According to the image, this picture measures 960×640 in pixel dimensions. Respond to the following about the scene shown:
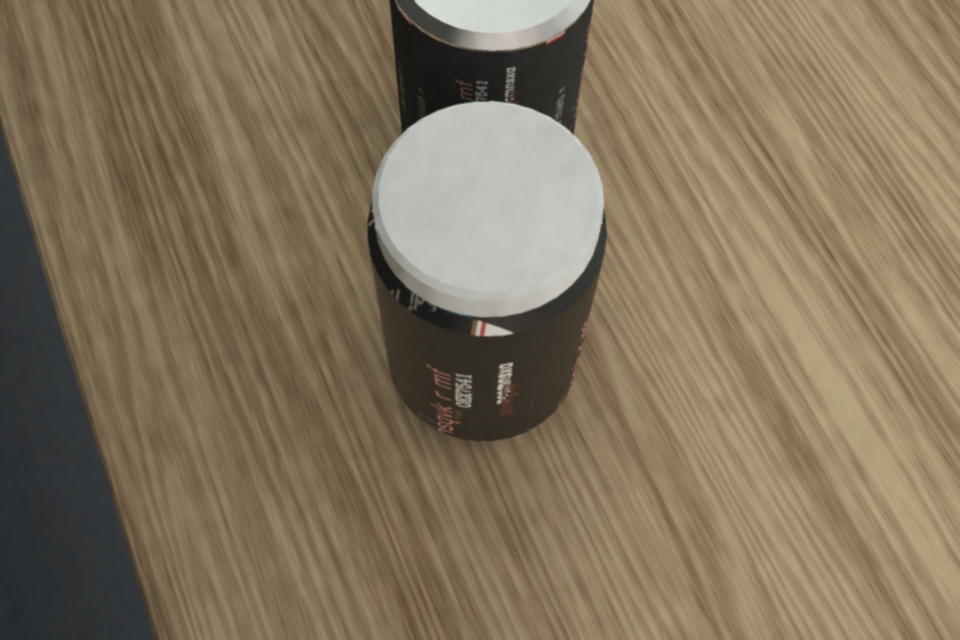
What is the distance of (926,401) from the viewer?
0.435m

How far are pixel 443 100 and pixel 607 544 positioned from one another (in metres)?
0.174

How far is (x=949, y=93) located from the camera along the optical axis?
1.633ft

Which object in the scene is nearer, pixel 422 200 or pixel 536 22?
pixel 422 200

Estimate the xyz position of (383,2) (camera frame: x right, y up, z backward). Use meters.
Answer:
(-0.045, 0.148, -0.516)

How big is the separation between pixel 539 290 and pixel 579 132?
186mm

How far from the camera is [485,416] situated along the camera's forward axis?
1.296 ft

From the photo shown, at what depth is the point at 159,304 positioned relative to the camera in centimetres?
44.9

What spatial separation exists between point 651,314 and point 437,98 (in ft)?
0.407

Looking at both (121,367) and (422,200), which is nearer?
(422,200)

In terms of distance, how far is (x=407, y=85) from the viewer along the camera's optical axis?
419 millimetres

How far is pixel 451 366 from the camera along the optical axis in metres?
0.357

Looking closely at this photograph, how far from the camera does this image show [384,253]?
0.330 meters

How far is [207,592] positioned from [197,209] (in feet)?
0.530

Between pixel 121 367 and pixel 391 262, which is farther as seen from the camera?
pixel 121 367

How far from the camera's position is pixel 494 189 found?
33.0 cm

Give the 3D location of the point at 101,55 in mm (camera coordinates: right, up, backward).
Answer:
(-171, 120, -502)
